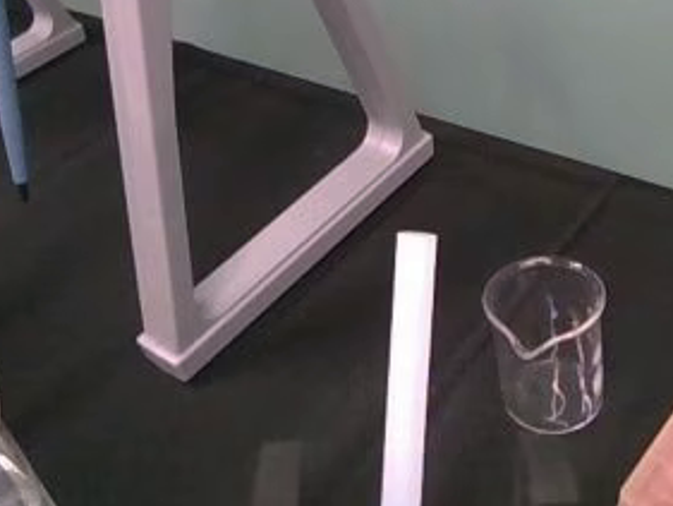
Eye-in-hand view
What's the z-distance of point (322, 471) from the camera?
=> Its depth is about 33.7 cm.
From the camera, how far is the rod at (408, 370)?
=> 17.0 cm from the camera.
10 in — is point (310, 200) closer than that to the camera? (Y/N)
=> N
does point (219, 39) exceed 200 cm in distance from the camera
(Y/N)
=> N
